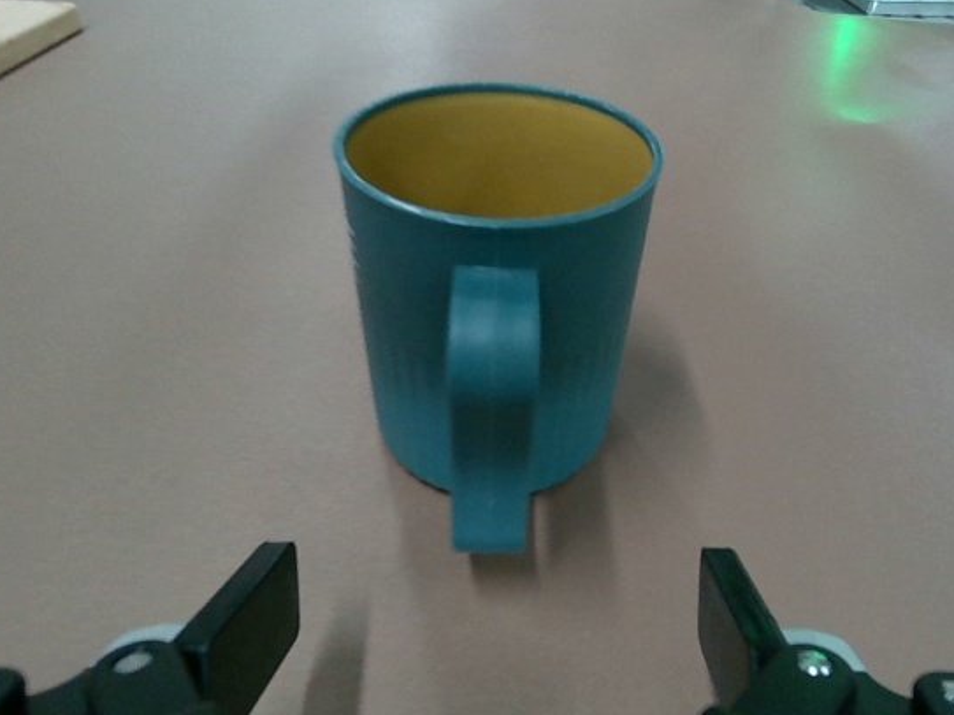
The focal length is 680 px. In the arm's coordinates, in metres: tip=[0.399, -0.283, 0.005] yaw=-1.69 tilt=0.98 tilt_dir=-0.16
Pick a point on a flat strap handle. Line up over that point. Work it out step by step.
Flat strap handle: pixel (494, 399)
Going straight down, the gripper lands at: (502, 558)
Gap right in the picture ≈ -0.002 m
Gap up in the picture ≈ 0.006 m
Picture right, in the arm's axes = (cos(yaw), sin(yaw)) = (cos(-1.69), sin(-1.69)) = (-0.119, -0.993)
Picture up, in the arm's axes = (-sin(yaw), cos(yaw)) = (0.993, -0.119)
Move = gap right × picture right + gap up × picture up = -0.002 × (-0.119, -0.993) + 0.006 × (0.993, -0.119) = (0.006, 0.001) m
Target = tip + move = (0.399, -0.283) + (0.006, 0.001) = (0.405, -0.282) m
Distance to move = √(0.006² + 0.001²) = 0.006 m
Already lined up (within 0.02 m)? 0.006 < 0.02, so yes
